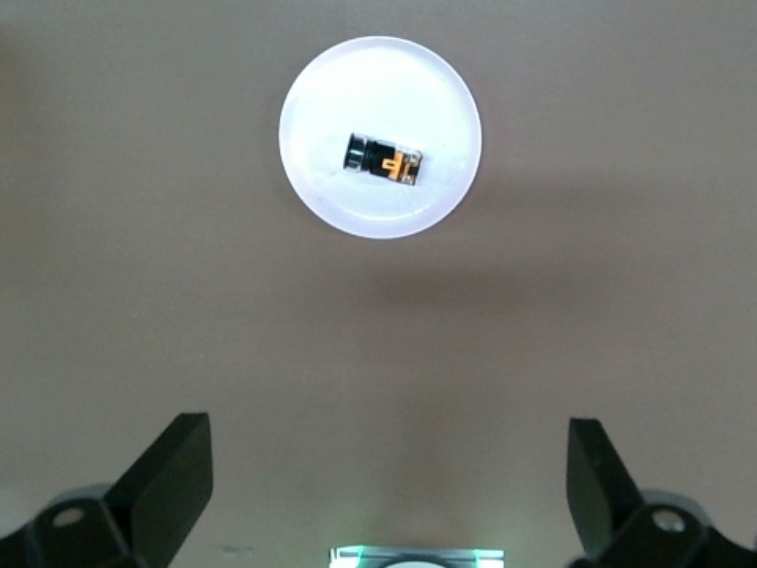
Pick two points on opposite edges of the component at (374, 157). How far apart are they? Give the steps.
True span ≈ 6.6 cm
Endpoints: (346, 150), (418, 168)
Apparent span = sqrt((418 - 346)^2 + (168 - 150)^2) = 74 px
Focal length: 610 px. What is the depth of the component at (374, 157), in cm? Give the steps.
Distance from the camera = focal length * true span / apparent span = 610 * 6.6 / 74 = 54.4 cm
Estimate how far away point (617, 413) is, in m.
0.638
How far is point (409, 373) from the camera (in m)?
0.631
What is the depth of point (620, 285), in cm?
60.6
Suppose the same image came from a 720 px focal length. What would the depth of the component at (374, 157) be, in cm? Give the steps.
Distance from the camera = focal length * true span / apparent span = 720 * 6.6 / 74 = 64.2 cm
